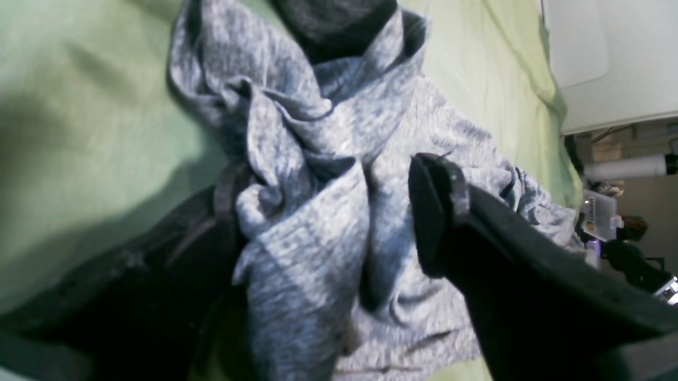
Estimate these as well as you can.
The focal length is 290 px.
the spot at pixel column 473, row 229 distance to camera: 0.071 m
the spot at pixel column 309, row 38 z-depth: 0.131 m
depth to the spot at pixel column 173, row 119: 0.097 m
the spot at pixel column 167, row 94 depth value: 0.097 m
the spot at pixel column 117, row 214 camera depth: 0.085 m
